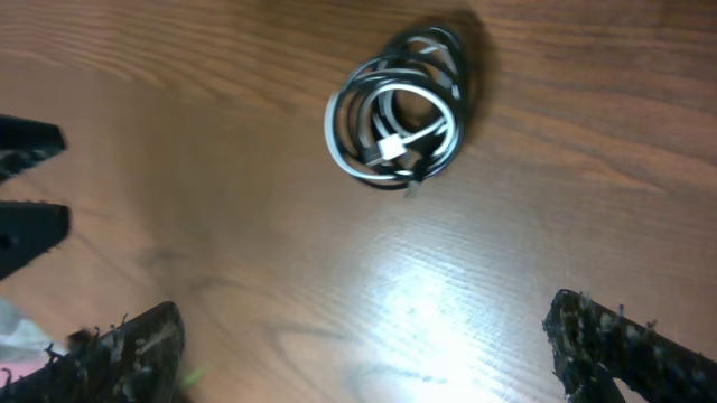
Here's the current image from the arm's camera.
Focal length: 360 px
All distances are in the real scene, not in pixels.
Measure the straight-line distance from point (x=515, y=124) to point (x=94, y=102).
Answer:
51 centimetres
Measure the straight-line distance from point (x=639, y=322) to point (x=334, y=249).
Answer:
22 centimetres
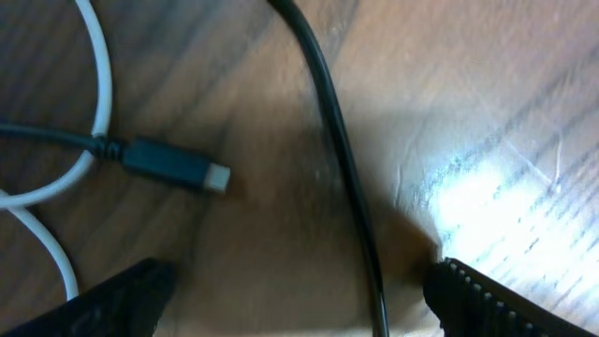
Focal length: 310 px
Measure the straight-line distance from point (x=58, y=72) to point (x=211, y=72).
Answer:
4 centimetres
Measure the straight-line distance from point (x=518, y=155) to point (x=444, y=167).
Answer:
2 centimetres
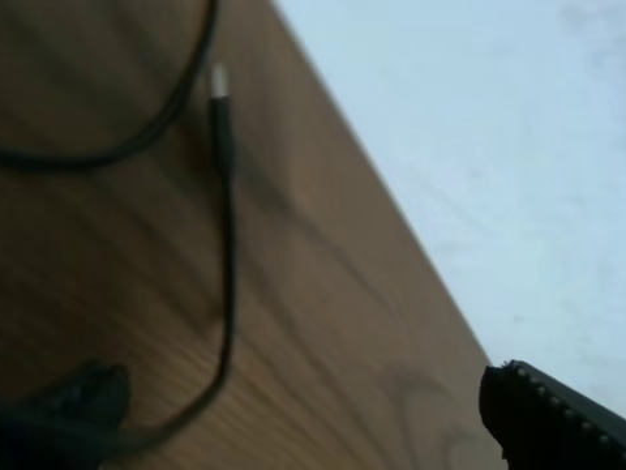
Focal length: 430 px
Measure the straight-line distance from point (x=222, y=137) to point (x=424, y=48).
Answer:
11 centimetres
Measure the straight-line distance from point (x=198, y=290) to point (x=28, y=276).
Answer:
6 centimetres
